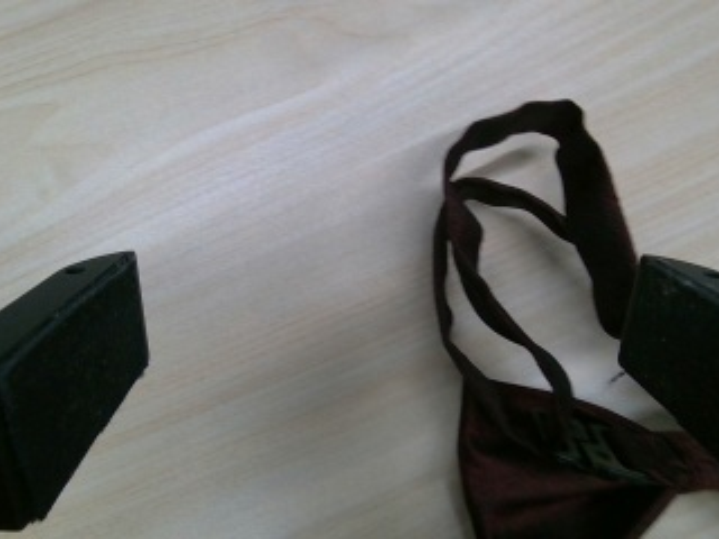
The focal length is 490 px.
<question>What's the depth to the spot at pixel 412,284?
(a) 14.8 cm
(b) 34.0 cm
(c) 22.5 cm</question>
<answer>a</answer>
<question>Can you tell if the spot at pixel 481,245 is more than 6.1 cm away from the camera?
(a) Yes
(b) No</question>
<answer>a</answer>
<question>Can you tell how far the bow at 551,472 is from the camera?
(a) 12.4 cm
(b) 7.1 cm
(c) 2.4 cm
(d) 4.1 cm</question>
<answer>a</answer>
